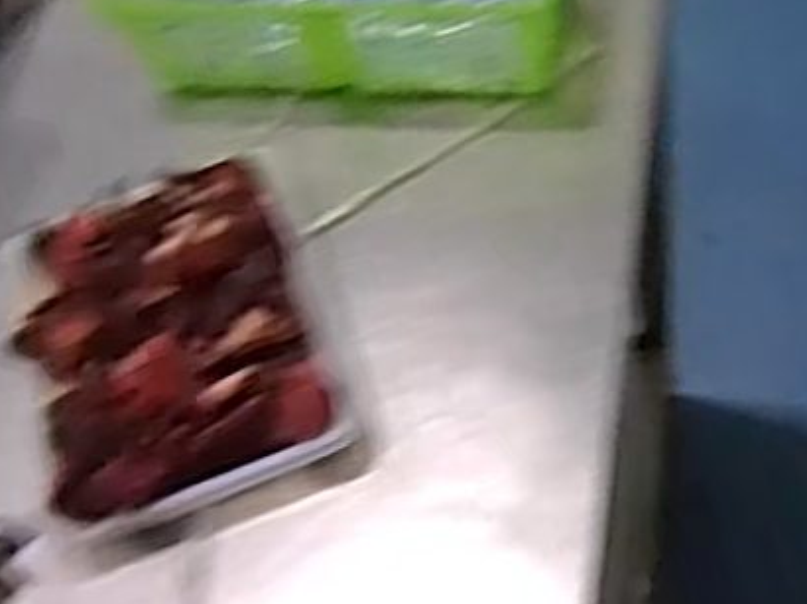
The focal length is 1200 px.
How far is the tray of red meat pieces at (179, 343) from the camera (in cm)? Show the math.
Edge pixels: (106, 194), (214, 505)
Real size ≈ 21.5 cm
Size in the image = sqrt((214 - 106)^2 + (505 - 194)^2) = 329 px
Depth = focal length * real size / size in the image = 1200 * 21.5 / 329 = 78.4 cm
